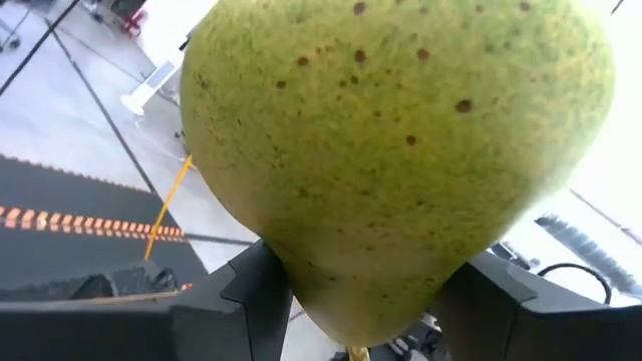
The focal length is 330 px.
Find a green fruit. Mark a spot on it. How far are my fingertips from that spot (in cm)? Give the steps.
Where the fingertips would meet: pixel (353, 240), depth ≈ 11.0 cm
Green fruit: pixel (393, 118), depth ≈ 4.5 cm
Forward = object depth - fingertip depth = 4.5 - 11.0 = -6.5 cm
Right of the fingertips ≈ 0.0 cm
Down from the fingertips ≈ -2.8 cm
Total distance = √(forward² + right² + down²) = √((-6.5)² + 0.0² + (-2.8)²) = 7.1 cm
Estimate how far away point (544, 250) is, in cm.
371.3
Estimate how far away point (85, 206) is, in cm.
203.3
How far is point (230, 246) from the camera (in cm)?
327.4
